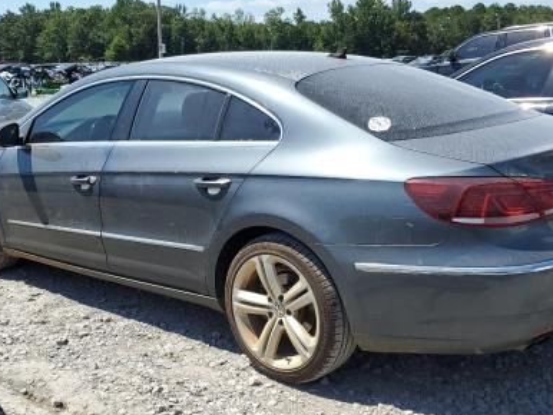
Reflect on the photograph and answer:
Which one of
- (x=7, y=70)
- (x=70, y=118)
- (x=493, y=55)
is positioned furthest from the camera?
(x=7, y=70)

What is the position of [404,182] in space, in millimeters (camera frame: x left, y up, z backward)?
(-513, 100, -2956)

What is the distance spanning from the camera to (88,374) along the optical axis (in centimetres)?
370

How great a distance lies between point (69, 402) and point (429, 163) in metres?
1.95

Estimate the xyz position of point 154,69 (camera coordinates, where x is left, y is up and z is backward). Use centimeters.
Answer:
(69, 78, -418)

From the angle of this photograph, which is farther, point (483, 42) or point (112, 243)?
point (483, 42)

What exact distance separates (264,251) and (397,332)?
2.35 feet

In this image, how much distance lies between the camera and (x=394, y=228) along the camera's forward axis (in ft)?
9.74

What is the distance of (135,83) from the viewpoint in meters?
4.22

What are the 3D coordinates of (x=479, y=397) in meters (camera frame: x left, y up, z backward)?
(-0.90, -0.84, -3.29)

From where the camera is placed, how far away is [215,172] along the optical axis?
11.7 ft

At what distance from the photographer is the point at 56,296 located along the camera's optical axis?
191 inches

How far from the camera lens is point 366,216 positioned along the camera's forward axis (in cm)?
302

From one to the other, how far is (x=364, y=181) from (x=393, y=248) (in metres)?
0.30

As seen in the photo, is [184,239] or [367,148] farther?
[184,239]

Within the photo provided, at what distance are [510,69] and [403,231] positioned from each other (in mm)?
3852

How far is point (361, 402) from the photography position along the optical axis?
10.8 ft

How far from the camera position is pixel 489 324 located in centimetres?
291

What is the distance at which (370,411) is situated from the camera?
10.5ft

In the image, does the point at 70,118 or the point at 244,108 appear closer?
the point at 244,108

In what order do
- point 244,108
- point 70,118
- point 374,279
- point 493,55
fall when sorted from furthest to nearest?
point 493,55, point 70,118, point 244,108, point 374,279

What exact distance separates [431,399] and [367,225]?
0.89 meters

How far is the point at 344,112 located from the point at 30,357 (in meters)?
2.10
